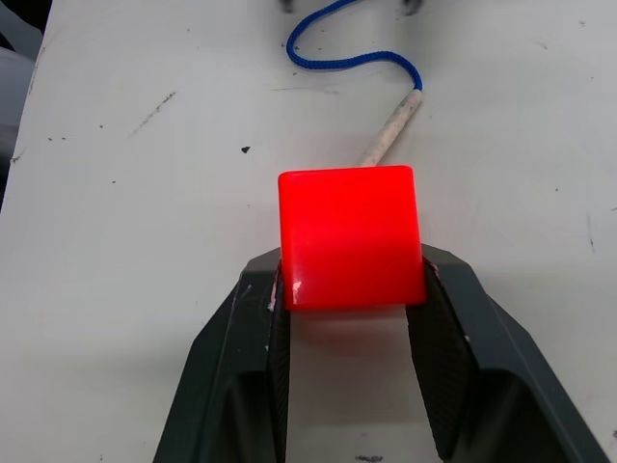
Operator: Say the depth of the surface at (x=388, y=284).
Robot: The depth is 3.0 in.
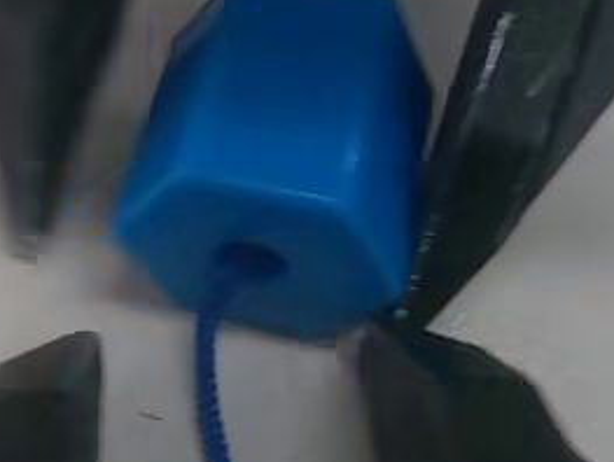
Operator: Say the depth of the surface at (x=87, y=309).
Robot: The depth is 4.1 in.
